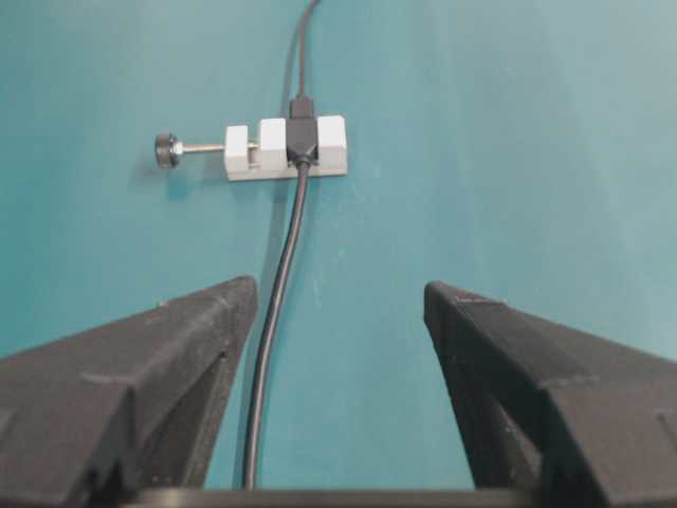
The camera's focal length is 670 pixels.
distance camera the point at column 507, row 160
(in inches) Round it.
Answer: 14
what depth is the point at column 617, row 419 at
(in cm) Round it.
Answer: 7
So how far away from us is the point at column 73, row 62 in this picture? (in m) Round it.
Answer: 0.44
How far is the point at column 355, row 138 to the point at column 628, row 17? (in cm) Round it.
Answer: 21
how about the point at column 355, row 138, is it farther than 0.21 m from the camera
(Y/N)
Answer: Y.
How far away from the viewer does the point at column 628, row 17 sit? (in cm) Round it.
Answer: 44
